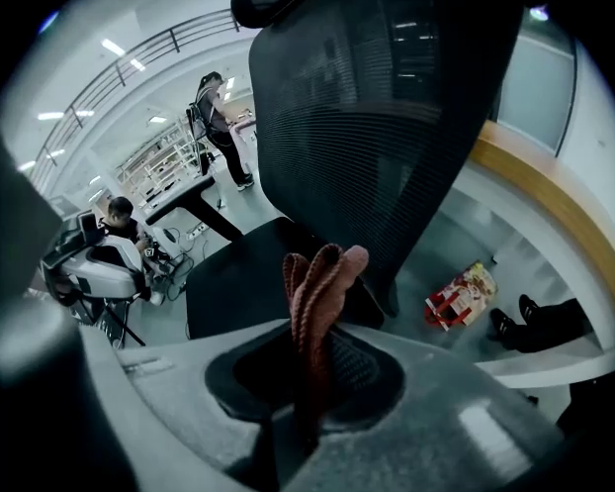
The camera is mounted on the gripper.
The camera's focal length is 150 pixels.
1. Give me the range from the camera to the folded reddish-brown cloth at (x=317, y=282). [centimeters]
9.7
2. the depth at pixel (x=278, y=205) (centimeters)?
41.1
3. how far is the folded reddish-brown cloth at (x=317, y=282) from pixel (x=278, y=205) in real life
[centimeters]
35.5
